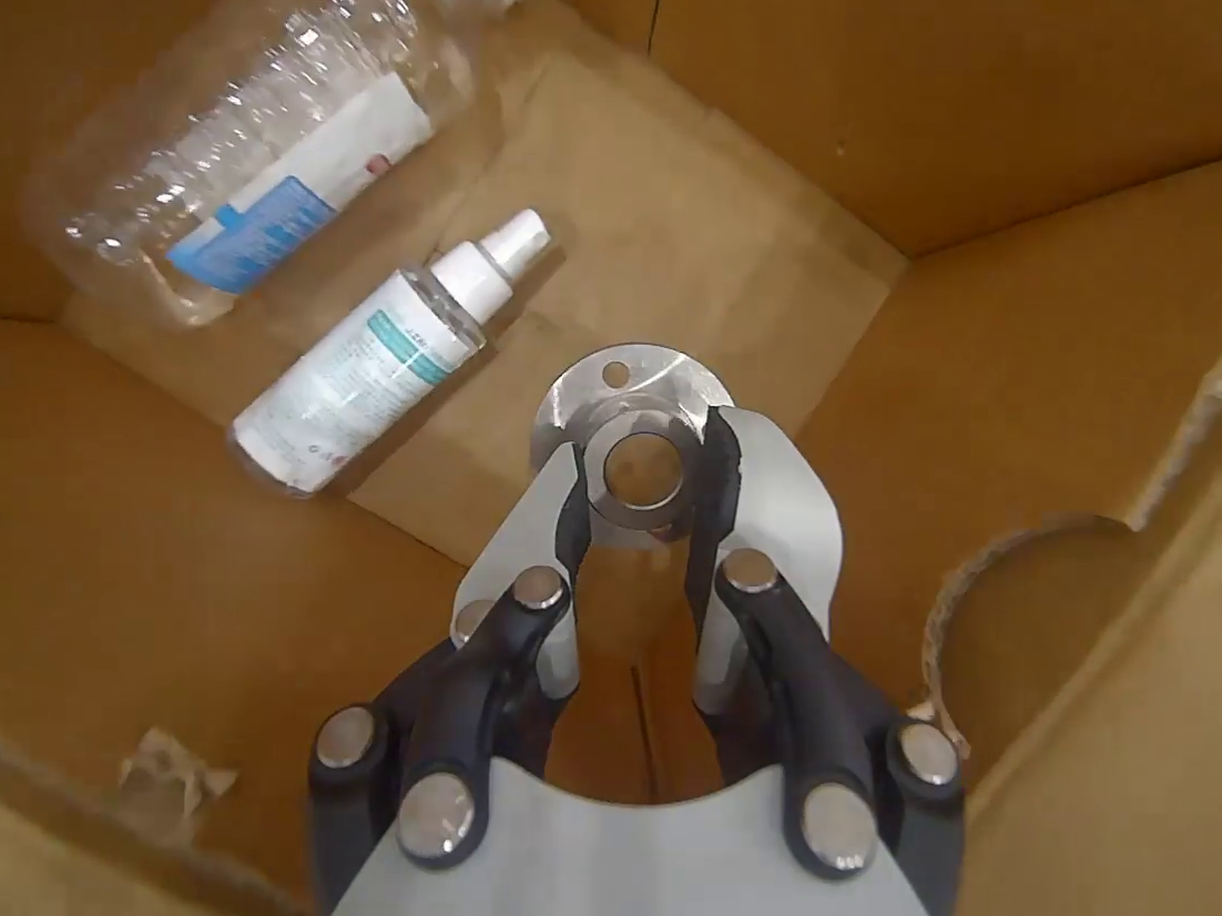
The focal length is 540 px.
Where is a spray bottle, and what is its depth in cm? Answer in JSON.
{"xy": [368, 365], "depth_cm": 18.9}
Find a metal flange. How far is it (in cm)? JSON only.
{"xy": [669, 383], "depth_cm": 13.3}
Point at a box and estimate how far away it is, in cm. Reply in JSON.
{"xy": [1067, 222], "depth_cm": 14.5}
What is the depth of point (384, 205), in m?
0.211
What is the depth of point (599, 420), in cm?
13.0
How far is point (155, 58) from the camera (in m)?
0.170
